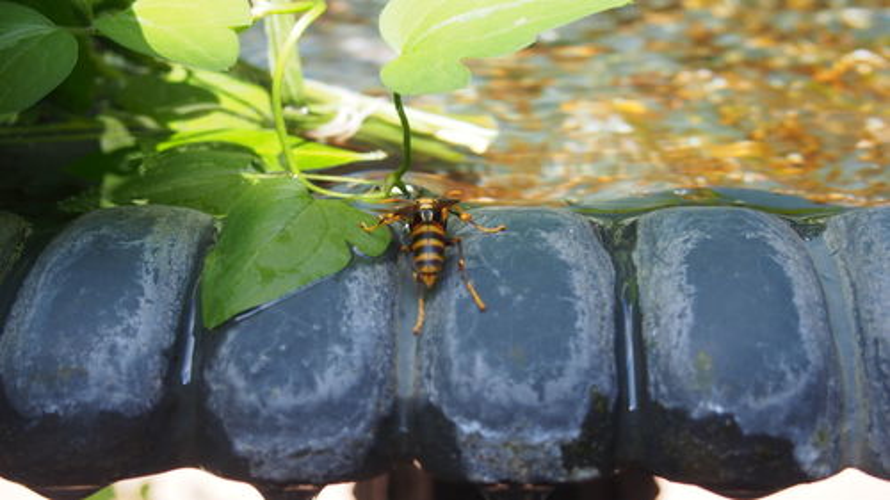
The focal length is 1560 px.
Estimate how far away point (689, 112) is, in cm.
41.1
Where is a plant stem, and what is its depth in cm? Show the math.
Location: (406, 152)
Opposite edges: (399, 189), (401, 96)
Apparent size = sqrt((401 - 399)**2 + (189 - 96)**2) = 93 px
Physical size ~ 1.8 cm
Distance from the camera = focal length * physical size / apparent size = 1560 * 1.8 / 93 = 30.2 cm
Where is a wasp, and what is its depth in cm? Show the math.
Location: (431, 242)
Opposite edges: (419, 333), (420, 198)
Apparent size = sqrt((420 - 419)**2 + (333 - 198)**2) = 135 px
Physical size ~ 2.3 cm
Distance from the camera = focal length * physical size / apparent size = 1560 * 2.3 / 135 = 26.6 cm
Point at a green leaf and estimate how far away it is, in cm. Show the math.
Location: (273, 148)
Opposite edges: (159, 143), (380, 159)
Apparent size = sqrt((380 - 159)**2 + (159 - 143)**2) = 222 px
Physical size ~ 4.9 cm
Distance from the camera = focal length * physical size / apparent size = 1560 * 4.9 / 222 = 34.4 cm
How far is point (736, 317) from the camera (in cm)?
25.9
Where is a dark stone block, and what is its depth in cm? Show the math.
Location: (734, 351)
Opposite edges: (705, 209), (762, 490)
Apparent size = sqrt((762 - 705)**2 + (490 - 209)**2) = 287 px
Physical size ~ 4.8 cm
Distance from the camera = focal length * physical size / apparent size = 1560 * 4.8 / 287 = 26.1 cm
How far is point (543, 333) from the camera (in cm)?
25.8
